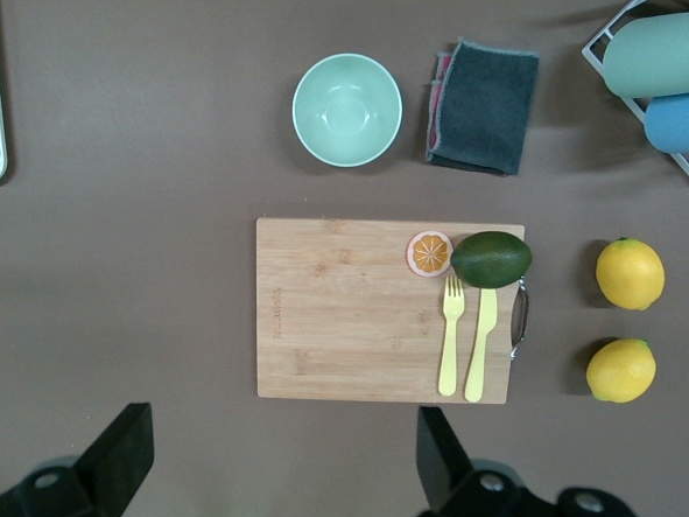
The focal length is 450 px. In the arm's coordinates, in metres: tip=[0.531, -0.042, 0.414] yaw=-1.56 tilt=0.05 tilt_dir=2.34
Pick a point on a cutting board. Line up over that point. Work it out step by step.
Cutting board: pixel (351, 326)
Where the gripper would land: (319, 251)
Error right in the picture ≈ 0.039 m
Error up in the picture ≈ -0.097 m
Picture right, in the arm's axes = (cos(yaw), sin(yaw)) = (cos(-1.56), sin(-1.56)) = (0.011, -1.000)
Picture up, in the arm's axes = (-sin(yaw), cos(yaw)) = (1.000, 0.011)
Move = error right × picture right + error up × picture up = 0.039 × (0.011, -1.000) + (-0.097) × (1.000, 0.011) = (-0.097, -0.040) m
New position = tip + move = (0.531, -0.042) + (-0.097, -0.040) = (0.434, -0.082) m
Distance to move = √((-0.097)² + (-0.040)²) = 0.105 m
Lined up already (within 0.02 m)? 0.105 ≥ 0.02, so no
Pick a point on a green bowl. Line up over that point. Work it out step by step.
Green bowl: pixel (347, 98)
Where the gripper would land: (319, 251)
Error right in the picture ≈ 0.036 m
Error up in the picture ≈ 0.182 m
Picture right, in the arm's axes = (cos(yaw), sin(yaw)) = (cos(-1.56), sin(-1.56)) = (0.011, -1.000)
Picture up, in the arm's axes = (-sin(yaw), cos(yaw)) = (1.000, 0.011)
Move = error right × picture right + error up × picture up = 0.036 × (0.011, -1.000) + 0.182 × (1.000, 0.011) = (0.182, -0.034) m
New position = tip + move = (0.531, -0.042) + (0.182, -0.034) = (0.713, -0.076) m
Distance to move = √(0.182² + (-0.034)²) = 0.185 m
Lined up already (within 0.02 m)? 0.185 ≥ 0.02, so no
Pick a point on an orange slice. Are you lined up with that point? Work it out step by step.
Orange slice: pixel (430, 247)
Where the gripper would land: (319, 251)
Error right in the picture ≈ 0.136 m
Error up in the picture ≈ 0.004 m
Picture right, in the arm's axes = (cos(yaw), sin(yaw)) = (cos(-1.56), sin(-1.56)) = (0.011, -1.000)
Picture up, in the arm's axes = (-sin(yaw), cos(yaw)) = (1.000, 0.011)
Move = error right × picture right + error up × picture up = 0.136 × (0.011, -1.000) + 0.004 × (1.000, 0.011) = (0.005, -0.136) m
New position = tip + move = (0.531, -0.042) + (0.005, -0.136) = (0.536, -0.178) m
Distance to move = √(0.005² + (-0.136)²) = 0.136 m
Lined up (within 0.02 m)? 0.136 ≥ 0.02, so no
